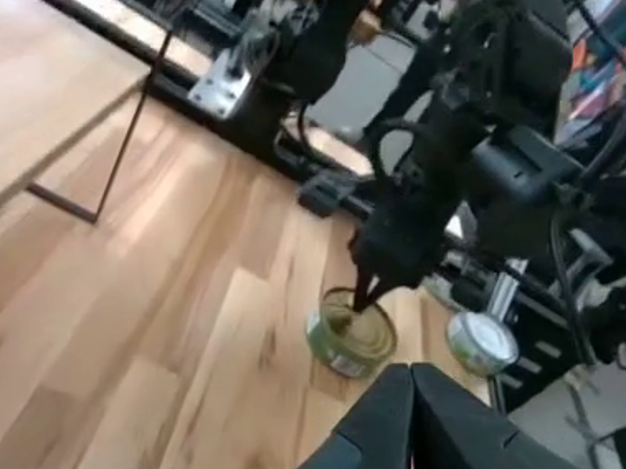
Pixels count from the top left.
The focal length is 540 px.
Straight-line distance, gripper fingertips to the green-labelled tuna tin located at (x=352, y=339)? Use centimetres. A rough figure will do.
38
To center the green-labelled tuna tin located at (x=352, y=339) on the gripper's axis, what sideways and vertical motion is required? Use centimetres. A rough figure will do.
2 to the left, then 15 down
